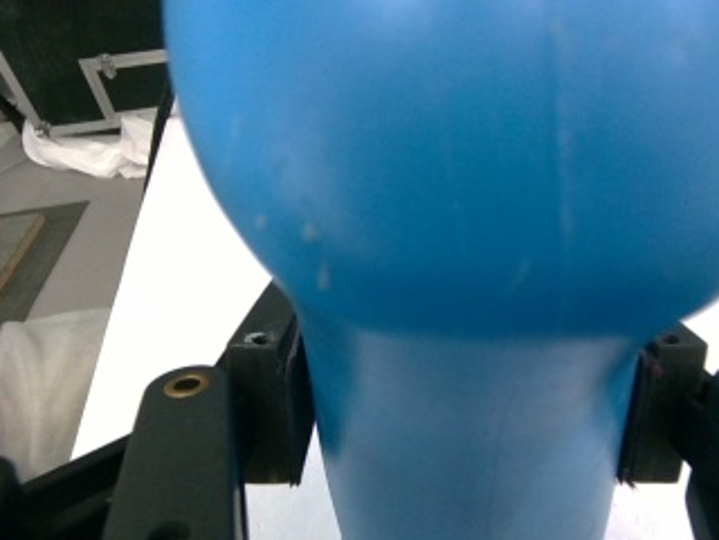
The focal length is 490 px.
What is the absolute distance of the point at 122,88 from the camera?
182.1 cm

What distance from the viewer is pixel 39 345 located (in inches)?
15.70

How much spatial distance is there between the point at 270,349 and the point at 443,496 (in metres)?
0.033

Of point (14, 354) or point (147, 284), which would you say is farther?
point (14, 354)

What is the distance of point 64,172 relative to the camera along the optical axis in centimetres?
191.2

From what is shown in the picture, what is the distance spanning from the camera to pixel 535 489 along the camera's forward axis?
0.070 metres

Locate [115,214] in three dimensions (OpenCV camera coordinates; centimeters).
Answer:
(-77.2, -17.6, 161.5)

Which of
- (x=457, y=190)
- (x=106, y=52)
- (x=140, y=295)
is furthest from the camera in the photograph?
(x=106, y=52)

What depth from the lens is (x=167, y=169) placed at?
36.5 centimetres

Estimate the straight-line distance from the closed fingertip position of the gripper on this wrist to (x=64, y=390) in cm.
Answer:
36.2

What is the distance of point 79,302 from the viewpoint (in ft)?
4.256

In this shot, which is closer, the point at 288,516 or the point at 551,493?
the point at 551,493

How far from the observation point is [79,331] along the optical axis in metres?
0.414

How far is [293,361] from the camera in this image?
7.7 cm

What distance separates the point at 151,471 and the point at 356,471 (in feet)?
0.106

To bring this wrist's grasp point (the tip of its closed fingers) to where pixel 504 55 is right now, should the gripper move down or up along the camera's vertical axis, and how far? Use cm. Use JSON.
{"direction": "up", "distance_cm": 2.2}

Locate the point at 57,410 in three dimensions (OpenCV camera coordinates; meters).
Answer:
(-0.218, 0.102, 0.369)

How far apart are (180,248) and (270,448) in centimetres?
23.1

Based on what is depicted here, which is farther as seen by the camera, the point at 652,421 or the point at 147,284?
the point at 147,284

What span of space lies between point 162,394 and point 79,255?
1.596 meters

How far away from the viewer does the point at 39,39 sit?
5.551 feet

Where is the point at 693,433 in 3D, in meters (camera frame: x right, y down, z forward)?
(0.049, 0.024, 0.068)

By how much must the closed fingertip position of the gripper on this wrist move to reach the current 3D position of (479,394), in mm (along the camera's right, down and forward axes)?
(-4, 8, -56)

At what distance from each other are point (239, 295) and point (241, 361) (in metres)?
0.180

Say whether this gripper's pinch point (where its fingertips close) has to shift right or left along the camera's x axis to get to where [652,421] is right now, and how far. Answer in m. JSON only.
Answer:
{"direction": "right", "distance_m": 0.029}

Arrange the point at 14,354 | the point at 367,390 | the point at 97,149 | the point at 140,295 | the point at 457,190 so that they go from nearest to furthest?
1. the point at 457,190
2. the point at 367,390
3. the point at 140,295
4. the point at 14,354
5. the point at 97,149

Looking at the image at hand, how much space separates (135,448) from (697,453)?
75 millimetres
